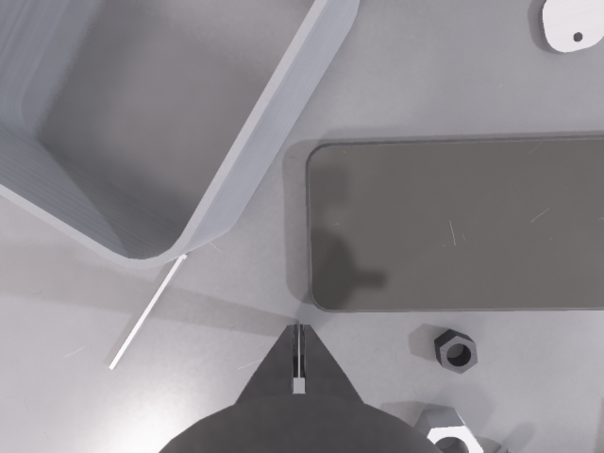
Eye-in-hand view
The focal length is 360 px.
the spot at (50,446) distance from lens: 18.5 cm.
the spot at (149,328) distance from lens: 17.5 cm.
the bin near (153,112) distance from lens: 16.1 cm.
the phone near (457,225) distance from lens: 15.5 cm.
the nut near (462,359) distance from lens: 16.6 cm.
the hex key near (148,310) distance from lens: 17.1 cm.
